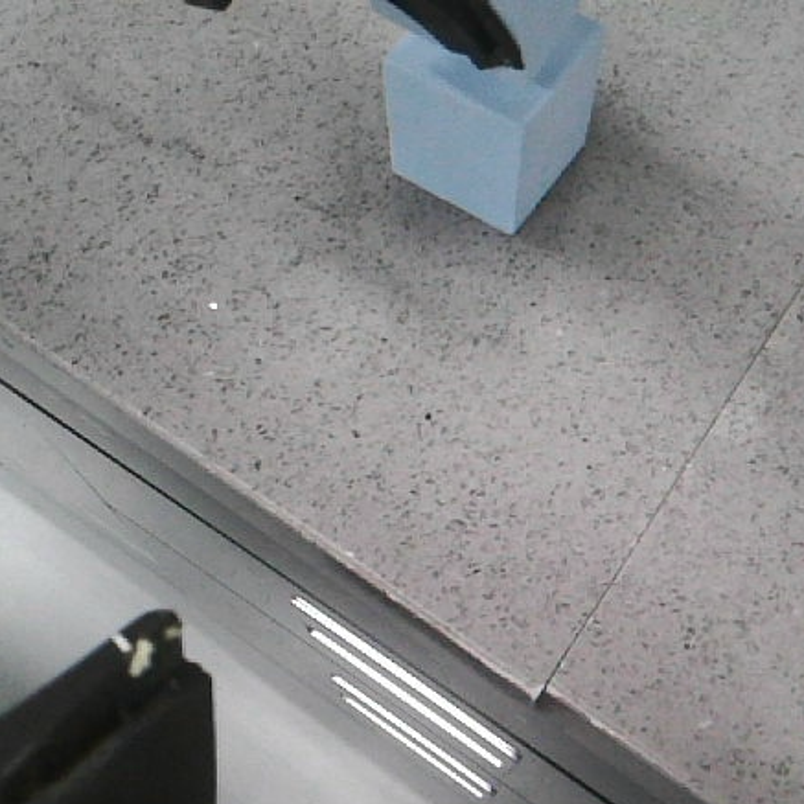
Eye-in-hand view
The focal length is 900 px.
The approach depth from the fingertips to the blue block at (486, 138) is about 24.0 centimeters.
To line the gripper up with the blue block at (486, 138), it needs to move 0.6 centimeters left.
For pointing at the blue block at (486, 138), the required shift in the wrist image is up.
